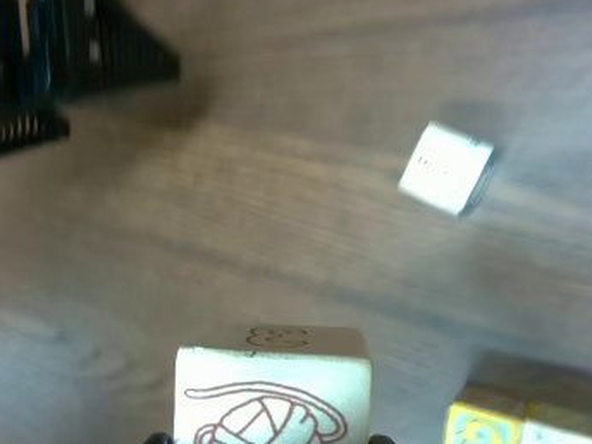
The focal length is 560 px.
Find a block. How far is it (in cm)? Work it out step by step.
Position in the image: (271, 382)
Opposite edges: (174, 428), (368, 435)
Size in pixels = √((368 − 174)² + (435 − 428)²) = 194 px
True size ≈ 3.0 cm
Distance = focal length × true size ÷ size in pixels = 560 × 3.0 ÷ 194 = 8.7 cm
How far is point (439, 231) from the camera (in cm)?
27.3
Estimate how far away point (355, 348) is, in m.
0.10
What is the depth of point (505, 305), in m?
0.26
